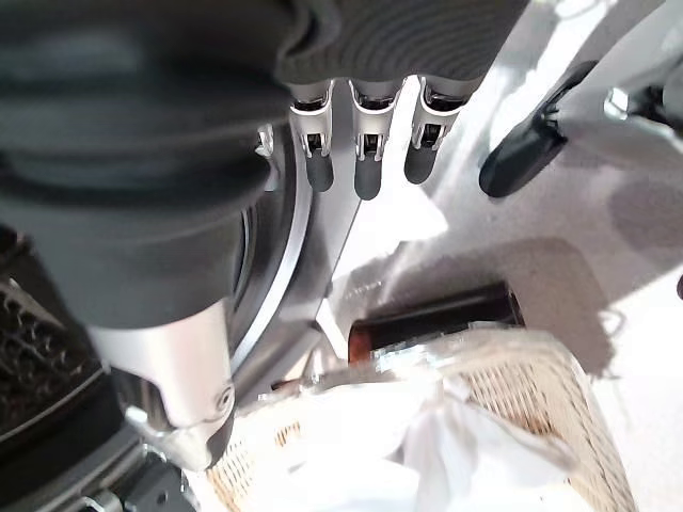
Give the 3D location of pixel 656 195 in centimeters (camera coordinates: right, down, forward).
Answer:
(46.2, -10.7, 46.7)

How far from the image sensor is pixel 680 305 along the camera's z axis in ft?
1.62

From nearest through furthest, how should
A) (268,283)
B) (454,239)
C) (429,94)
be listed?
(429,94) < (268,283) < (454,239)

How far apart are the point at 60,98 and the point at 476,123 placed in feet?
1.90

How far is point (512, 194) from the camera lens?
1.730 ft

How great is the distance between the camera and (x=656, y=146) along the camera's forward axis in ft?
0.88

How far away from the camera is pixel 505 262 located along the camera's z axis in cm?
56.0

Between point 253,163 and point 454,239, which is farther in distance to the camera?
point 454,239

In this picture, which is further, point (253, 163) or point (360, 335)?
point (360, 335)

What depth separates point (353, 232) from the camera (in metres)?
0.63

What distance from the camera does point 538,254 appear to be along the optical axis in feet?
1.77

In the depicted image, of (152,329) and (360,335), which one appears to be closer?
(152,329)

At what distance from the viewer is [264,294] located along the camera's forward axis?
0.45 metres

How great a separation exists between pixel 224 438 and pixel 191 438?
0.051 ft

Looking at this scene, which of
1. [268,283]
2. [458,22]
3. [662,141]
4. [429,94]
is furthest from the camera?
[268,283]

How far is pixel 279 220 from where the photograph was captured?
14.66 inches

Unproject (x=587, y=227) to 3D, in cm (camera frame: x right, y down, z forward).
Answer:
(39.4, -6.7, 50.8)

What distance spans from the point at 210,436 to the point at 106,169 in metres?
0.08

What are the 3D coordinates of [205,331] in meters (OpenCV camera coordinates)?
(-0.029, 0.014, 0.082)

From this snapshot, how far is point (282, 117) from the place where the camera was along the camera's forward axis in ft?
0.20

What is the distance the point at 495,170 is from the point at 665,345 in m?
0.38

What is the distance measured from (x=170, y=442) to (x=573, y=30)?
0.62 metres

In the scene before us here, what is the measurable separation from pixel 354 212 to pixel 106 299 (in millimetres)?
560
